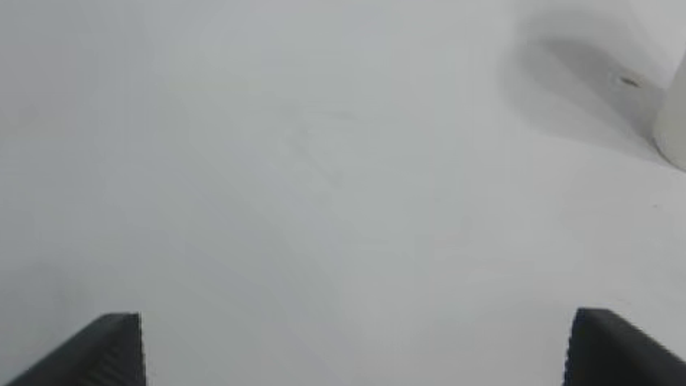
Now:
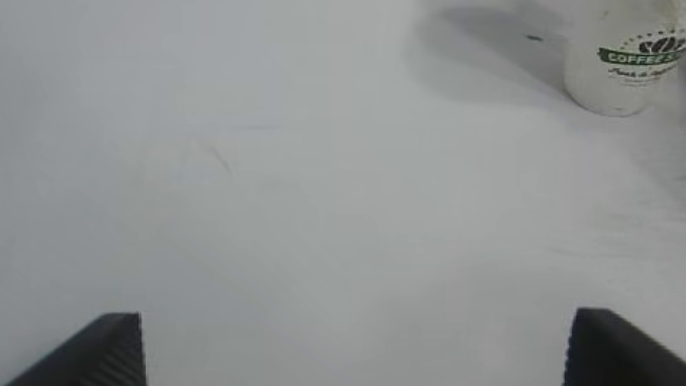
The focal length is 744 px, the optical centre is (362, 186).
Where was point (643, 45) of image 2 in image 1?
out of view
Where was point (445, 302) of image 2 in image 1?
[496, 327]
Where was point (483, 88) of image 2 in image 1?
[570, 123]
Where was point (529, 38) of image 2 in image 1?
[624, 81]
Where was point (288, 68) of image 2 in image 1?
[380, 66]
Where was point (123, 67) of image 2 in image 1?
[223, 35]
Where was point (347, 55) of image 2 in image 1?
[440, 64]
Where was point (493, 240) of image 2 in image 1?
[554, 275]
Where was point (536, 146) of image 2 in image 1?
[614, 190]
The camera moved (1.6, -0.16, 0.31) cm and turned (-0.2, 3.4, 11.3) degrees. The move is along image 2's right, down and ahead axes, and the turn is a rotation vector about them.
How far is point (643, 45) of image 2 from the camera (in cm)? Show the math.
In image 1: out of view, so can't triangulate
Depth by eye ≈ 40.1 cm
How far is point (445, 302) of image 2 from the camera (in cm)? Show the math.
In image 1: (496, 327)
Lens distortion: small
With the camera's turn undone = (496, 327) rotated by (0.2, -3.4, -11.3) degrees = (475, 299)
Parallax in x = 475 - 445 = 30 px
Pixels from centre = 475 - 362 = 113 px
Depth = (focal length * move right - pixels from centre * move ahead) / parallax = (744 * 1.6 - 113 * 0.31) / 30 = (1190.4 - 35.03) / 30 = 1155.37 / 30 = 38.5 cm
